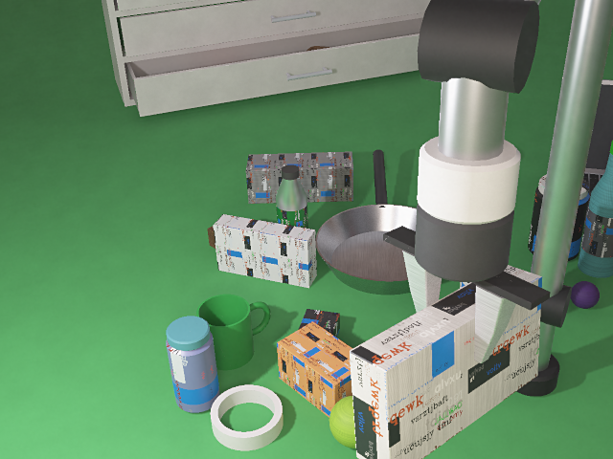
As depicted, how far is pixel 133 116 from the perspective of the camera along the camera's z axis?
1905 mm

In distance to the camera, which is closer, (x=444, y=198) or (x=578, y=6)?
(x=444, y=198)

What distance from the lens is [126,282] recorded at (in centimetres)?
130.2

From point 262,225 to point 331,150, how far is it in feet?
1.583

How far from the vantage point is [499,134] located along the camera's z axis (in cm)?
48.7

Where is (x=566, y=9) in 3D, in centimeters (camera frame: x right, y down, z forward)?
(84.1, -71.4, 250.1)

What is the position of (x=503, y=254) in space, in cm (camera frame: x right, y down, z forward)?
(13.2, 1.7, 51.9)

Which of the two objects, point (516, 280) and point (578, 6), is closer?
point (516, 280)

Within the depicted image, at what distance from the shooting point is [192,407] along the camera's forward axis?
1.026 m

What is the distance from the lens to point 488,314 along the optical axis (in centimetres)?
52.9

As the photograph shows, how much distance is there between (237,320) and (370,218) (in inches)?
14.63

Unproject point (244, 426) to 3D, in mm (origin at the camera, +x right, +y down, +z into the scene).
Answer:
(-82, 263, 1017)

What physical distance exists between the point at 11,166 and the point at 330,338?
0.986 m

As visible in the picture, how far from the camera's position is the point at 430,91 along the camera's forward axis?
196.6cm

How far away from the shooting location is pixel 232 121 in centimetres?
185.2

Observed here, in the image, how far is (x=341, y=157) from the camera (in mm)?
1507

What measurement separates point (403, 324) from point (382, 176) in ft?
3.042

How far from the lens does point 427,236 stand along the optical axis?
518 mm

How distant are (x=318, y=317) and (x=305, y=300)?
0.092 metres

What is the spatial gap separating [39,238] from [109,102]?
656mm
